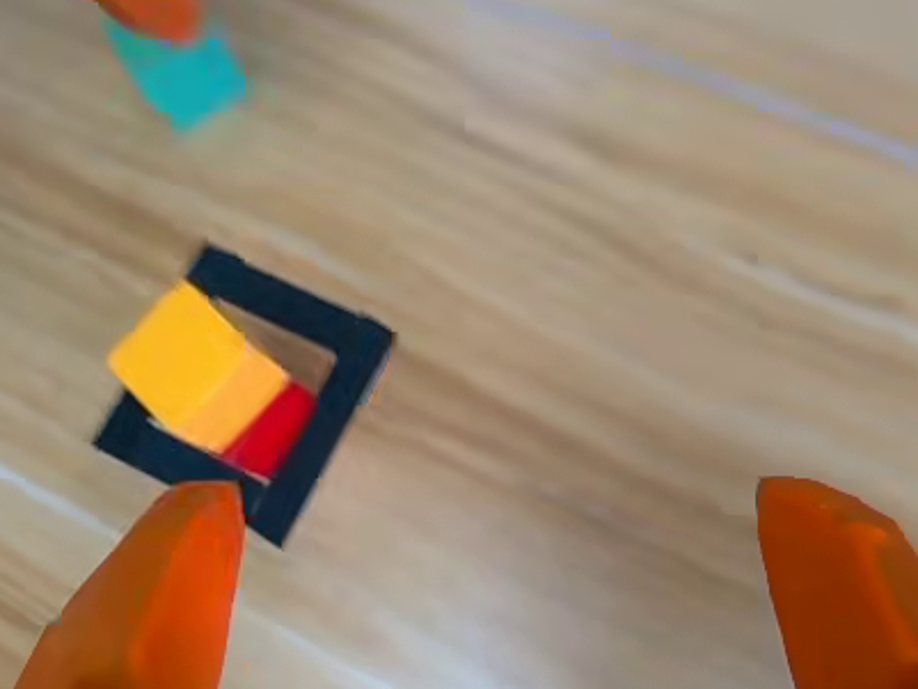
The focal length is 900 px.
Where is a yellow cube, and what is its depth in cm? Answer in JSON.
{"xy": [193, 362], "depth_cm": 30.2}
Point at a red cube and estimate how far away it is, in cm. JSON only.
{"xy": [278, 436], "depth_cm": 36.1}
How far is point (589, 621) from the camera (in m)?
0.346
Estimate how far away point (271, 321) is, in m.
0.389
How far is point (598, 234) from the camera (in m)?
0.372
